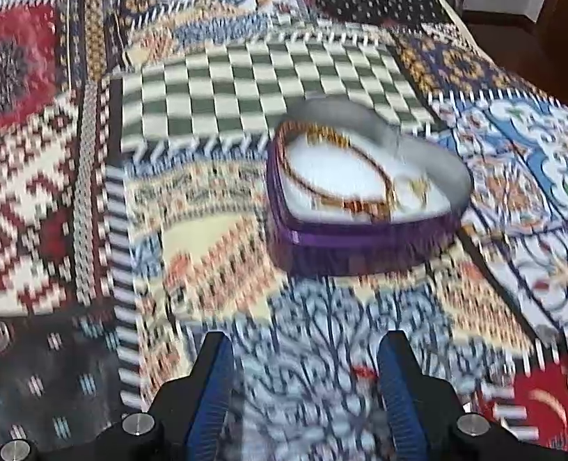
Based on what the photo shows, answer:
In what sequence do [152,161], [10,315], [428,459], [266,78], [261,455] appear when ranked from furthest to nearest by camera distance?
1. [266,78]
2. [152,161]
3. [10,315]
4. [261,455]
5. [428,459]

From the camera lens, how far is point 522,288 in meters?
0.187

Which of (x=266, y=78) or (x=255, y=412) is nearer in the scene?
(x=255, y=412)

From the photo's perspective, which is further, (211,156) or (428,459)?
(211,156)

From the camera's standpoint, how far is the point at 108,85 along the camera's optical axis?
25.6cm

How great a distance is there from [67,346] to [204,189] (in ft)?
0.329

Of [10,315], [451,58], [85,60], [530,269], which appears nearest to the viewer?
[10,315]

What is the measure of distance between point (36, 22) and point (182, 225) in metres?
0.448

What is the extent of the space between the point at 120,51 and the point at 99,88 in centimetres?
24.7

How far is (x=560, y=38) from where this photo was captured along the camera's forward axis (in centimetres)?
160.8

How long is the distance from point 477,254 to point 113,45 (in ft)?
1.556

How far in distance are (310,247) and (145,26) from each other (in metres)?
0.424

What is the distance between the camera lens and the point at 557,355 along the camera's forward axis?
0.508ft

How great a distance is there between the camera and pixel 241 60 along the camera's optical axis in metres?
0.278

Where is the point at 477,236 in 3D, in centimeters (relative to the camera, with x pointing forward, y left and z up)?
(21.1, -10.3, -0.3)

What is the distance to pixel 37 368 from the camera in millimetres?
150

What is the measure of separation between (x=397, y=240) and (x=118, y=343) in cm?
12.6

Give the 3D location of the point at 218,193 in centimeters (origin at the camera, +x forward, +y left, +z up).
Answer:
(21.0, 3.3, 1.8)

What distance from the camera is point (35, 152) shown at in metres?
0.223

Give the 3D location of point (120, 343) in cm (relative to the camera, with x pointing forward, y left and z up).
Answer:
(16.9, 7.0, -4.8)

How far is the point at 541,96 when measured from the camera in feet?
1.080

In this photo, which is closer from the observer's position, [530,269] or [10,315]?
[10,315]

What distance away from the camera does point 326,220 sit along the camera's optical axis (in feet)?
0.535
